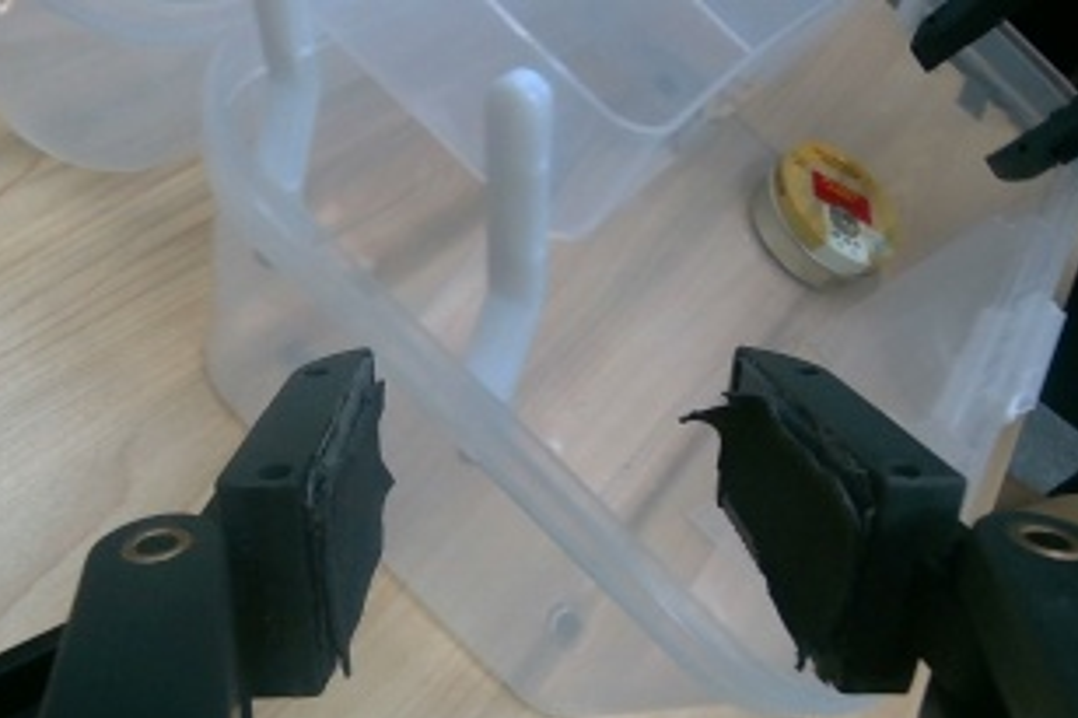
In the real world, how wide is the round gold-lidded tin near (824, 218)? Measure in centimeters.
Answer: Around 6.3cm.
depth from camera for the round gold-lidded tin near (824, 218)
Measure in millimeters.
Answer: Around 341mm.
